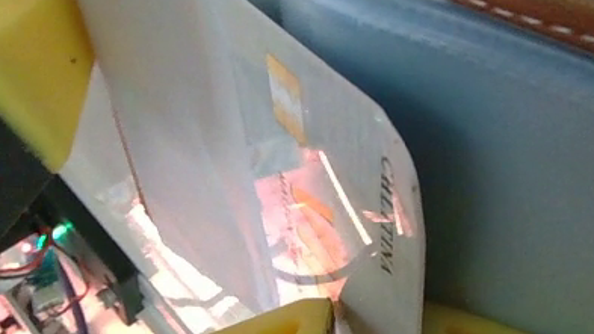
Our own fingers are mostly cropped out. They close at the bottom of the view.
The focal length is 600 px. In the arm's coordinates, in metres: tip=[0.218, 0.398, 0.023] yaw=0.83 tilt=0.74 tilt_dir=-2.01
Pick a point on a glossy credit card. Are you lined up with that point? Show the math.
Glossy credit card: pixel (339, 182)
Where the gripper would land if lowered straight down: (374, 325)
Error right in the image: about -0.007 m
Error up in the image: about 0.027 m
Image right, in the arm's axes = (cos(yaw), sin(yaw)) = (cos(0.83), sin(0.83)) = (0.675, 0.738)
Image up, in the arm's axes = (-sin(yaw), cos(yaw)) = (-0.738, 0.675)
Move = error right * image right + error up * image up = -0.007 * (0.675, 0.738) + 0.027 * (-0.738, 0.675) = (-0.025, 0.013) m
Target = tip + move = (0.218, 0.398) + (-0.025, 0.013) = (0.193, 0.411) m
Length of the move = sqrt((-0.025)^2 + 0.013^2) = 0.028 m
Lined up (within 0.02 m)? 0.028 >= 0.02, so no
